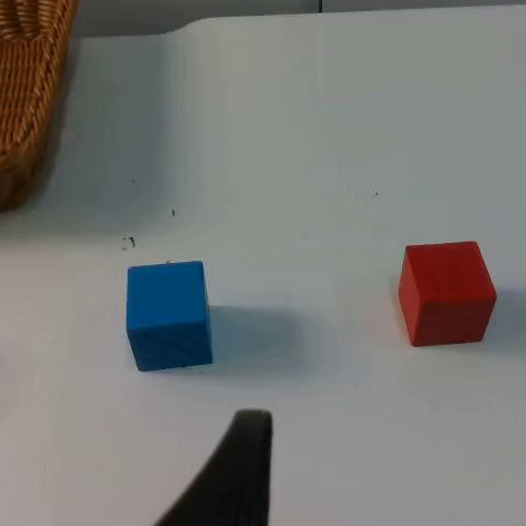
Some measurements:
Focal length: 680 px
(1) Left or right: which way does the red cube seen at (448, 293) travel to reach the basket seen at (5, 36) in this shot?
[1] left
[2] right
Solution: [1] left
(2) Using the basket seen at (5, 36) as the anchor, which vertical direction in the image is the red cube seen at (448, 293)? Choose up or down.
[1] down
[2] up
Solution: [1] down
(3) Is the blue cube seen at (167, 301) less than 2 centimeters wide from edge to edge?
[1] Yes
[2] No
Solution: [2] No
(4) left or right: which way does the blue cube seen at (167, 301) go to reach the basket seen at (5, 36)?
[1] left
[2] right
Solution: [1] left
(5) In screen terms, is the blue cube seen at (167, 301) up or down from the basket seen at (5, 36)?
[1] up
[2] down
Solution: [2] down
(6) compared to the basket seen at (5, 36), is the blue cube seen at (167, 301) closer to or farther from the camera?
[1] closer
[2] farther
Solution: [1] closer
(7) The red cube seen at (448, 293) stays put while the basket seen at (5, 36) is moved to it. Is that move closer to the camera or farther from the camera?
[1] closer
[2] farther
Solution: [1] closer
